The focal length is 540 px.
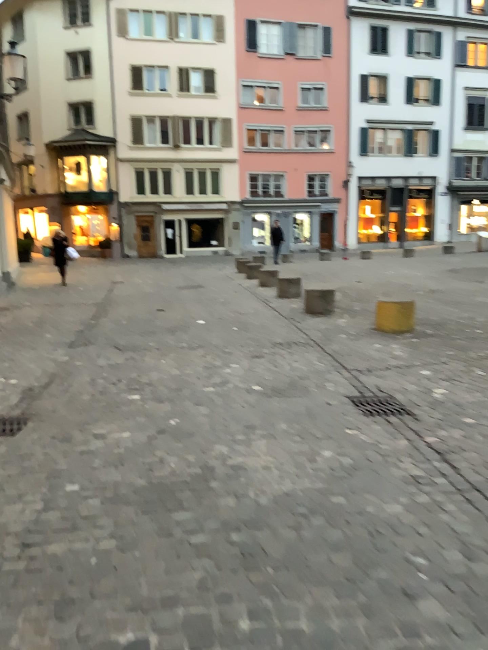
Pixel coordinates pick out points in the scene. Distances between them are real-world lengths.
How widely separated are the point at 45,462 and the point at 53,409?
1.19 meters

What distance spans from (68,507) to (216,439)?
3.70ft

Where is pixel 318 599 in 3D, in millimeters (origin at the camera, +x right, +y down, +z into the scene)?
(270, 1018, 1959)

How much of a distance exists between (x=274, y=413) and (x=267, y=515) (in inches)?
62.3

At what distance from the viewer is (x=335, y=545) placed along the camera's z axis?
231cm

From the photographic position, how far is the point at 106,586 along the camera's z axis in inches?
81.7

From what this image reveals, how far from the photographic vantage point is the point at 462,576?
2.10 meters

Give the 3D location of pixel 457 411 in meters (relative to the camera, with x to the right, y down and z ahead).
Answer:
(1.64, 0.71, 4.14)

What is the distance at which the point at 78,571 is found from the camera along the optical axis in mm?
2189

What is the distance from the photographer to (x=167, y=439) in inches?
143

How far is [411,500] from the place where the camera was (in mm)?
2738

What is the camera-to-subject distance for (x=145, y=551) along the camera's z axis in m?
2.31

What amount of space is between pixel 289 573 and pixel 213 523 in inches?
20.4

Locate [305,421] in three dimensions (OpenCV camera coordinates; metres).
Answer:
(0.45, 0.76, 3.96)

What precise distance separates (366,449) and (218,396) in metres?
1.55

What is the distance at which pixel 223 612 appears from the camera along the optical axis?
190 centimetres

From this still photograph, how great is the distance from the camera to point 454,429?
3.77 m
